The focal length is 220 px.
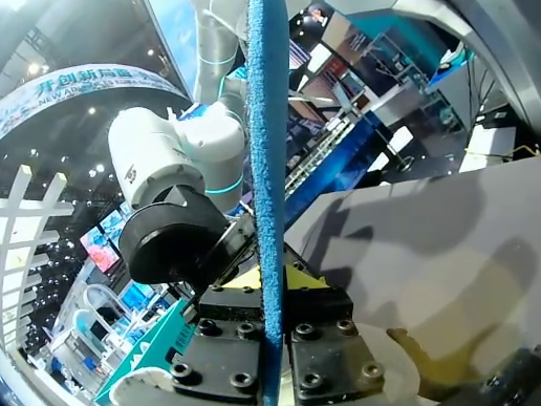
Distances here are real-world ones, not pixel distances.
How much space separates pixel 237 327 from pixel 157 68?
5.809 meters

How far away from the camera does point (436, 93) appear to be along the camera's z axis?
4.662ft

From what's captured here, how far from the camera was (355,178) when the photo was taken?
2.349m

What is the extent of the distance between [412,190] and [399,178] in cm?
200.9

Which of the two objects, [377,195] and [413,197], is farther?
[377,195]

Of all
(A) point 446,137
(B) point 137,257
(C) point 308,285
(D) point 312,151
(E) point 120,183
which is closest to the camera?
(C) point 308,285

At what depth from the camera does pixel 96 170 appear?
15.788ft

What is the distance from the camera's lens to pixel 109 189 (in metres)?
5.554

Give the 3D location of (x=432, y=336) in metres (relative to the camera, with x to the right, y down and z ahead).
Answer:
(0.138, 0.123, 0.130)

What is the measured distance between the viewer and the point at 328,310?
0.072 metres

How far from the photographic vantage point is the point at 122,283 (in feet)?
16.279

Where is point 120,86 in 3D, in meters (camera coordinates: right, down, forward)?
(-3.100, -2.231, 3.250)

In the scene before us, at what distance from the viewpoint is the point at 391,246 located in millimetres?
291

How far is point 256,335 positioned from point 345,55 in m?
4.656

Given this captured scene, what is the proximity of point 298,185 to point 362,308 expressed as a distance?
2120 mm

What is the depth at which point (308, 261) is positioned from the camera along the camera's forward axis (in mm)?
502

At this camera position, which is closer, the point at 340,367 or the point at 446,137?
the point at 340,367

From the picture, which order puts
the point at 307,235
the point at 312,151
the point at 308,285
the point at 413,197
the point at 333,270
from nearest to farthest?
1. the point at 308,285
2. the point at 413,197
3. the point at 333,270
4. the point at 307,235
5. the point at 312,151

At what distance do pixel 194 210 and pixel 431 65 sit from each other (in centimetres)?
223.4

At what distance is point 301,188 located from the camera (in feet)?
7.396

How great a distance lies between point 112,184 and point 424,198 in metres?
7.306

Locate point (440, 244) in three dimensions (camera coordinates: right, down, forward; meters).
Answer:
(0.199, 0.055, 0.202)

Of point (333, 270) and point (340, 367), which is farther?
point (333, 270)
